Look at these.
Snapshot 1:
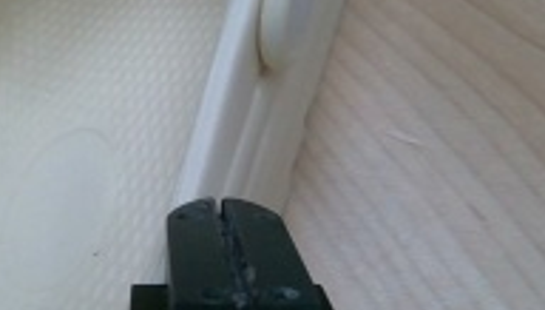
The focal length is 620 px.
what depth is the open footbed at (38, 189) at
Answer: 16.6 cm
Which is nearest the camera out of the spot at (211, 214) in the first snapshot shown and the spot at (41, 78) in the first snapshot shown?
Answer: the spot at (211, 214) in the first snapshot shown
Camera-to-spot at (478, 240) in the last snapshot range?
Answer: 15.6 cm
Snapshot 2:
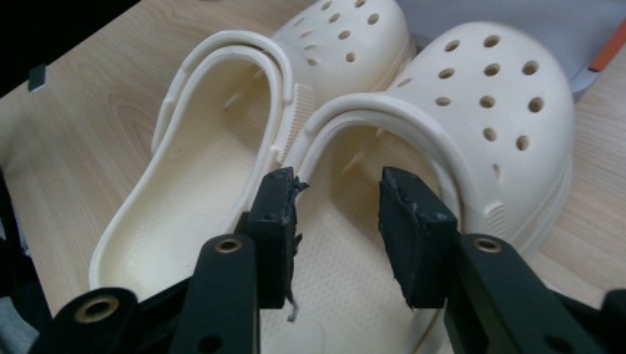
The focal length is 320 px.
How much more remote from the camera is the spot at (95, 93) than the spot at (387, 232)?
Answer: 24.6 cm
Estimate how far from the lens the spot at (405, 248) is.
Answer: 8.3 cm
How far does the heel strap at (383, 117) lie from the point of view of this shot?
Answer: 11.0 cm
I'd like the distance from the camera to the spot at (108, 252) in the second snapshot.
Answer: 18.0 cm
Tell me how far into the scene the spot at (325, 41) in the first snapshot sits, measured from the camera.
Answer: 18.2 cm
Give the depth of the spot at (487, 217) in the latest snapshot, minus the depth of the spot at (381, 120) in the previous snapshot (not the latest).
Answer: -8.0 cm
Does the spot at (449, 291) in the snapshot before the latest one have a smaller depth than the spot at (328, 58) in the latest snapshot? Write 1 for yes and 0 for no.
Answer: 1
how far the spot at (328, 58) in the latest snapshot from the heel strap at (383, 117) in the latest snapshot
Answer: 8.4 cm
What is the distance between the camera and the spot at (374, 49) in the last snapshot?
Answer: 19.1 cm
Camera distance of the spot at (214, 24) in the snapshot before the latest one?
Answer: 18.9 cm
